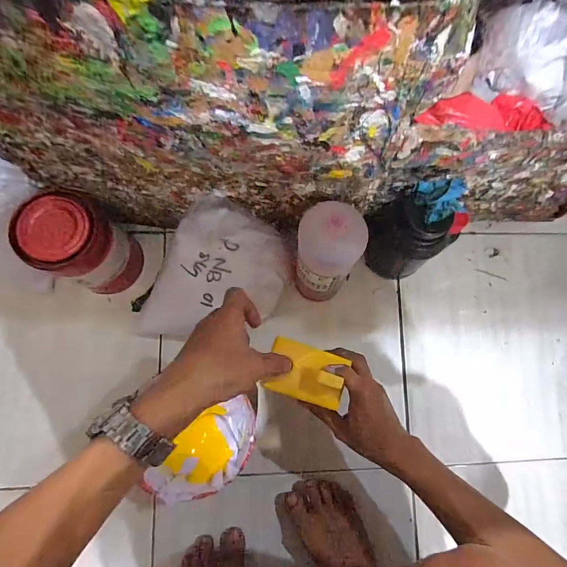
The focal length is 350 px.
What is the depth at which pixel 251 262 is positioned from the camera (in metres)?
0.501

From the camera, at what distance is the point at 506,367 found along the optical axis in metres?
0.552

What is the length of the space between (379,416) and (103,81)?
40.2 centimetres

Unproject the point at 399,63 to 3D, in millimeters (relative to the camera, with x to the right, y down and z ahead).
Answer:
(87, -161, 266)

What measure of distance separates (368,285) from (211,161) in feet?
1.082

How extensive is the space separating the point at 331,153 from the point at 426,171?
6.49 inches

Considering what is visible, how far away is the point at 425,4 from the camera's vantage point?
0.749ft

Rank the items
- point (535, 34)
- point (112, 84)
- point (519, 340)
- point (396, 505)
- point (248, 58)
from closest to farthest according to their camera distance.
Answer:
point (248, 58)
point (112, 84)
point (535, 34)
point (396, 505)
point (519, 340)

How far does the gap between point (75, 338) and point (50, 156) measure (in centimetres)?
30.7

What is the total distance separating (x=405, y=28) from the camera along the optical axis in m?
0.241

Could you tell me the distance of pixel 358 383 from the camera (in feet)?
1.160

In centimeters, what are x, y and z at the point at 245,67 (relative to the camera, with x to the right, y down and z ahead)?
(-2.5, -15.3, 26.9)

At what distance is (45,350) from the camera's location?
585 millimetres

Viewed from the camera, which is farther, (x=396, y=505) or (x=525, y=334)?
(x=525, y=334)

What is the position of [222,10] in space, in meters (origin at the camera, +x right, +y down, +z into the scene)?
(-0.035, -0.163, 0.231)

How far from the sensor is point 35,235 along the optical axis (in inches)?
18.30

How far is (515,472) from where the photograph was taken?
498mm

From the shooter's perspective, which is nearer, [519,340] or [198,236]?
[198,236]

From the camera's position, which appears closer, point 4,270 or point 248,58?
point 248,58

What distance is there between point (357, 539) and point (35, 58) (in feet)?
2.048

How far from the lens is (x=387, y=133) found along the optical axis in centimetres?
33.8

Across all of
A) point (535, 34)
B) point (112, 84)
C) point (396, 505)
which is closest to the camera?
point (112, 84)

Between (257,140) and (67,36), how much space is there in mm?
151
